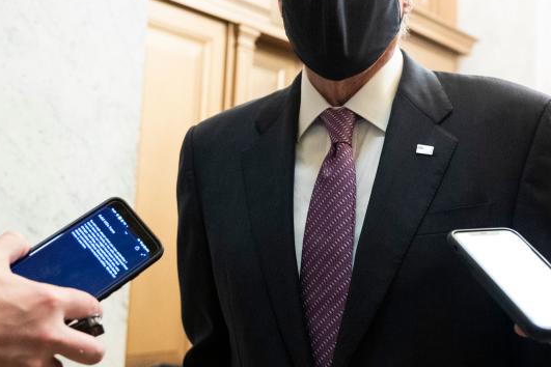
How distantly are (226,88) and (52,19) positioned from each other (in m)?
1.86

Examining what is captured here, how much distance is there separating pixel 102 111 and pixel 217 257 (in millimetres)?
908

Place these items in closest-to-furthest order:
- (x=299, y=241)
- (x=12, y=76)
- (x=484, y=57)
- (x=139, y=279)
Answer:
(x=299, y=241)
(x=12, y=76)
(x=139, y=279)
(x=484, y=57)

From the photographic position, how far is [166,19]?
12.9 feet

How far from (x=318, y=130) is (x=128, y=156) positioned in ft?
3.07

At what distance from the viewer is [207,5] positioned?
4.11 metres

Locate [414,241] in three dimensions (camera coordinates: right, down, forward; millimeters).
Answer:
(256, 106, 1689)

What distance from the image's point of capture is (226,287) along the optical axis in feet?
6.07

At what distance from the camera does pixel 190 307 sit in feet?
6.65

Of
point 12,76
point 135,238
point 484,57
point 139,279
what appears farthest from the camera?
point 484,57

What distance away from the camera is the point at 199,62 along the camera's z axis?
4168mm

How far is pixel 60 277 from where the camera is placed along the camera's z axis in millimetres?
1480

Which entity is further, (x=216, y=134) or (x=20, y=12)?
(x=20, y=12)

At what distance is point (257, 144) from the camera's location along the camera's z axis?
1920 mm

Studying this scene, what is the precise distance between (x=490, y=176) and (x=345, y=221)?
29cm

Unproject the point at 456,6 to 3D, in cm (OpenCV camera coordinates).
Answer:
(125, -123, 629)

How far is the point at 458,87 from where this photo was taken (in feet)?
6.15

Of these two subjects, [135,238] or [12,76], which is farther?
[12,76]

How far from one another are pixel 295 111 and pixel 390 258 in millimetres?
432

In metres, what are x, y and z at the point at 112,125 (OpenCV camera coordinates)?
(-0.46, -0.16, 2.66)

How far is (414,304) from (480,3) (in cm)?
486

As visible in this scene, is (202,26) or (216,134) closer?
(216,134)

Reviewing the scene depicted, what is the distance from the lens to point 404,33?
2.06m
